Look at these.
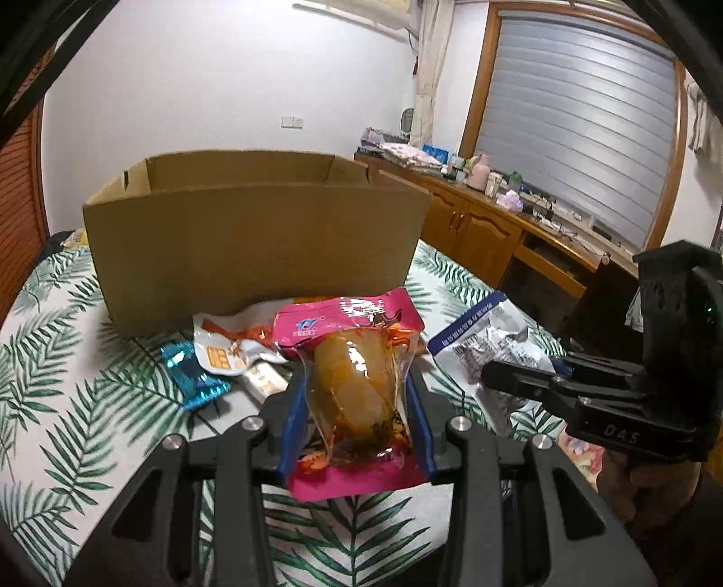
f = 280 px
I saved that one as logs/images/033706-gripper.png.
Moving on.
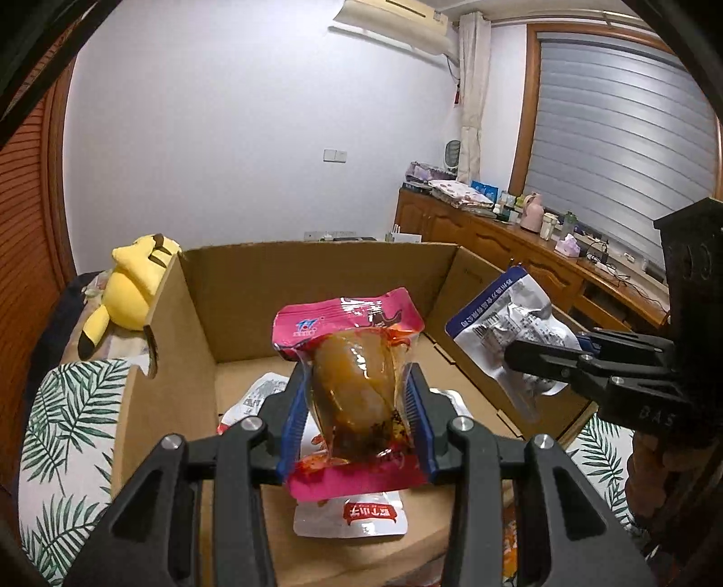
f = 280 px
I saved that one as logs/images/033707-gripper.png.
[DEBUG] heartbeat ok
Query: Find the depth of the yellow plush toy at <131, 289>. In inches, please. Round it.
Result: Approx. 21 inches
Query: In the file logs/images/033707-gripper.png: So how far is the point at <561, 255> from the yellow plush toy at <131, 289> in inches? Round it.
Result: Approx. 67 inches
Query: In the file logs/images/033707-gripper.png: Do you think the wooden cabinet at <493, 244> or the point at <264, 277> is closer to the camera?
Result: The point at <264, 277>
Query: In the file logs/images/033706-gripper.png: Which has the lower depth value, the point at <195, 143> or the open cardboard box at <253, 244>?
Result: The open cardboard box at <253, 244>
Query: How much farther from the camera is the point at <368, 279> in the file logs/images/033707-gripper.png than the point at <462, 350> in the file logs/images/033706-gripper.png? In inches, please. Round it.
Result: 4 inches
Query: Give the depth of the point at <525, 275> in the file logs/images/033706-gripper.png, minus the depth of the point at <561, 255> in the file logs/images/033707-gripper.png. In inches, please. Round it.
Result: 11 inches
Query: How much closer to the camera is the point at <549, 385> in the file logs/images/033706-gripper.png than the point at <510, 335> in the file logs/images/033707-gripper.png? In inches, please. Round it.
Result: 1 inch
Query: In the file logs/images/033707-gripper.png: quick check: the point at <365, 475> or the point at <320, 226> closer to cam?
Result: The point at <365, 475>
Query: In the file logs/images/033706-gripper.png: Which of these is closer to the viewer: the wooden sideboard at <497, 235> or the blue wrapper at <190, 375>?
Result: The blue wrapper
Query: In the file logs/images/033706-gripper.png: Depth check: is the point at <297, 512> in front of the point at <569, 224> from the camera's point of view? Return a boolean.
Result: True
